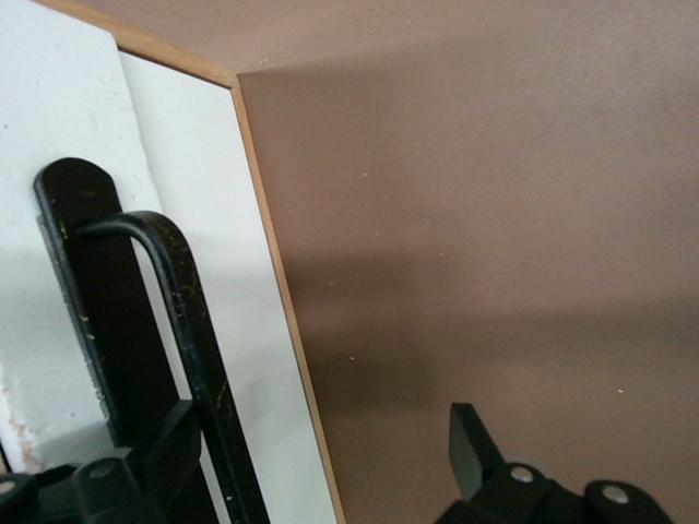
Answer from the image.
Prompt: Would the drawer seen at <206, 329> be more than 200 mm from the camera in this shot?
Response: No.

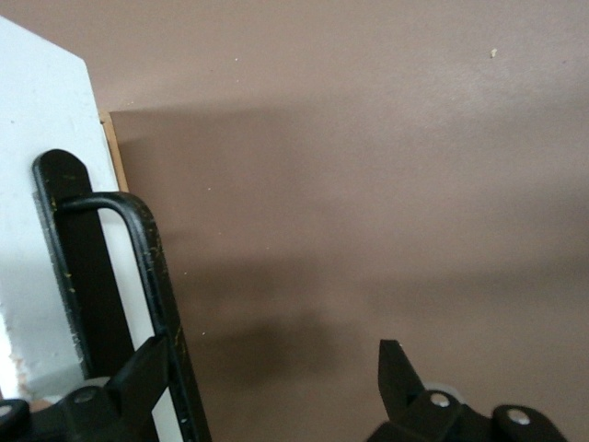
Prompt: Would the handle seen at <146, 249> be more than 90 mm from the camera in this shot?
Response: Yes.

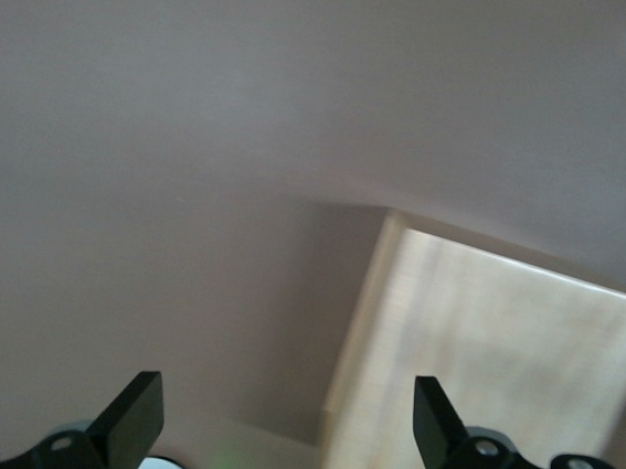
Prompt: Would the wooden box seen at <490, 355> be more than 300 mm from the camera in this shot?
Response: Yes.

